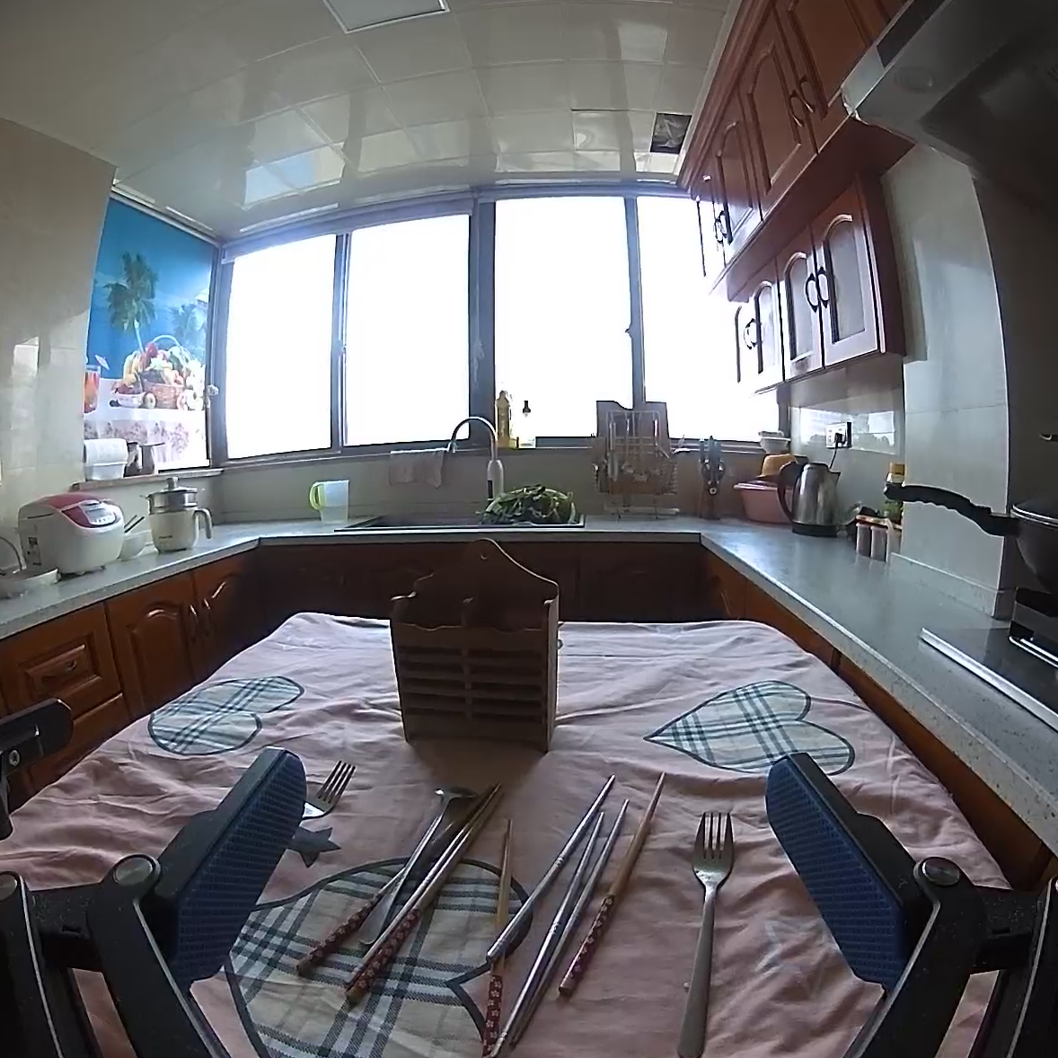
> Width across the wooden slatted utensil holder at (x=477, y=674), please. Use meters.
0.151 m
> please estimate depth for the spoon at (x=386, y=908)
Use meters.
0.290 m
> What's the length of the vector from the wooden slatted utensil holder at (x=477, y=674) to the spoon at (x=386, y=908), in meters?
0.234 m
